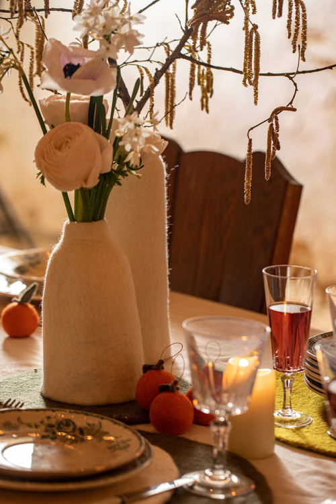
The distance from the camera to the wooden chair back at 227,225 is 69.1 inches.
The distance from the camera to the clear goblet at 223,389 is 34.9 inches.
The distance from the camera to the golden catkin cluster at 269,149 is 42.5 inches.
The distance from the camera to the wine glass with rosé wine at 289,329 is 41.5 inches.
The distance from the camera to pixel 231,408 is 34.9 inches.
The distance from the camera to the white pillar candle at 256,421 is 38.0 inches.
